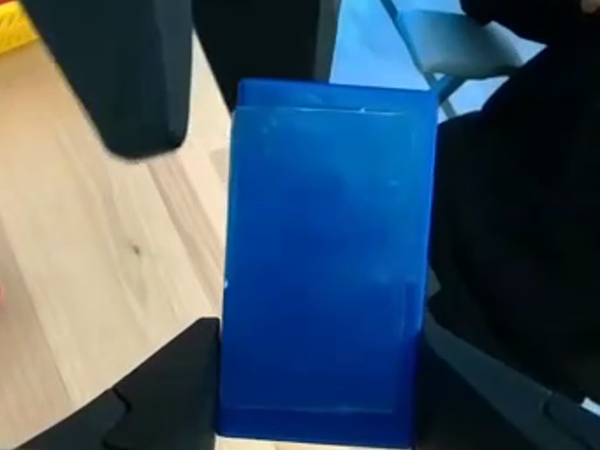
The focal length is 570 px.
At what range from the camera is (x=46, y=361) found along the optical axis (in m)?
0.267

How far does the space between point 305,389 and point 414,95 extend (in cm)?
5.3

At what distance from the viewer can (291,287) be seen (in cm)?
9.6

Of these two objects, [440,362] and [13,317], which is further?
[13,317]

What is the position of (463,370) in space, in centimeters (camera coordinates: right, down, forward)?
(2.3, 2.1, 8.3)

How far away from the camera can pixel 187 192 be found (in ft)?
1.174

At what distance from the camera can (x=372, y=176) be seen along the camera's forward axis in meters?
0.097

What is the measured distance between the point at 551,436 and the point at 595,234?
54.4 centimetres

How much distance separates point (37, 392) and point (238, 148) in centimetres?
22.0

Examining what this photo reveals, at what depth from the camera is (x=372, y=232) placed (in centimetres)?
9.7

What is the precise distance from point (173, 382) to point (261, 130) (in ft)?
0.142

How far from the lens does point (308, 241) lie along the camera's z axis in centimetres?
9.6

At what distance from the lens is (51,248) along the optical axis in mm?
292

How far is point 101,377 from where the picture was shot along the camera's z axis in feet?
0.915

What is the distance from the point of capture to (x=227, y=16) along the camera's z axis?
0.422 ft

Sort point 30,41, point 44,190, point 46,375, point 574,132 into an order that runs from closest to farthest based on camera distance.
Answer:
point 46,375 < point 44,190 < point 30,41 < point 574,132

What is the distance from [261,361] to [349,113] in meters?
0.044

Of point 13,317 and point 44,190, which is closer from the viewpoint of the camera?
point 13,317

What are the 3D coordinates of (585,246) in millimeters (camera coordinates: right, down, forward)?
(267, 21, 556)

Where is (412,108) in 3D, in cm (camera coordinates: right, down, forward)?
(1.9, -2.0, 9.8)

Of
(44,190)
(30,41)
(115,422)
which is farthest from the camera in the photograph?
(30,41)

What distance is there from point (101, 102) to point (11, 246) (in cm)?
23.9

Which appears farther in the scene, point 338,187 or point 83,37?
point 338,187
